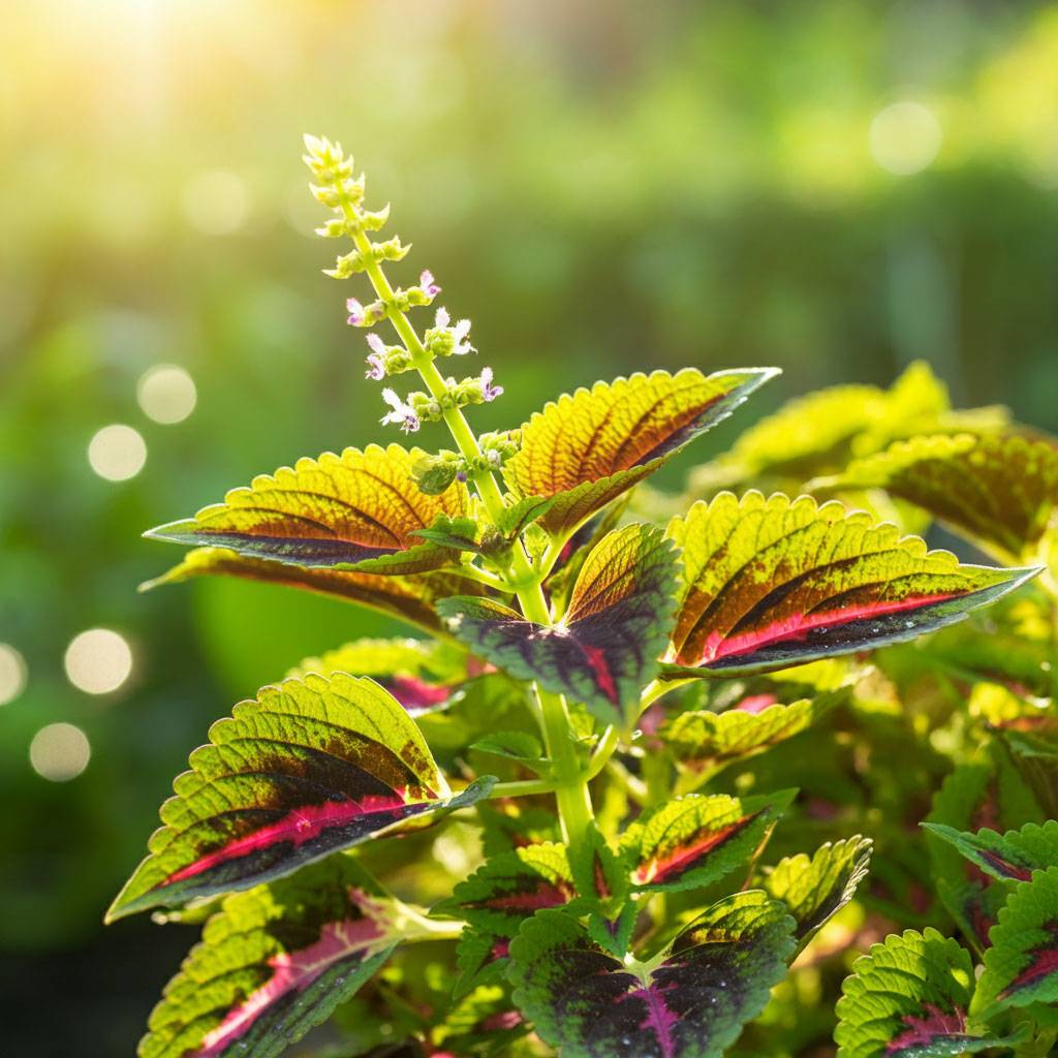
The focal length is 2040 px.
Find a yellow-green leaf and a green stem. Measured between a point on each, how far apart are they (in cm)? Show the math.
Yellow-green leaf: pixel (331, 515), depth ≈ 43.5 cm
Green stem: pixel (519, 563), depth ≈ 42.6 cm
Gap in the image plane ≈ 4.1 cm
Depth gap = 43.5 - 42.6 = 0.9 cm
Total distance = sqrt(gap in the image plane^2 + depth gap^2) = sqrt(4.1^2 + 0.9^2) = 4.2 cm
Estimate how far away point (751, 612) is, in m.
0.434
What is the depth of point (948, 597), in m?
0.418
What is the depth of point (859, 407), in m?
0.597
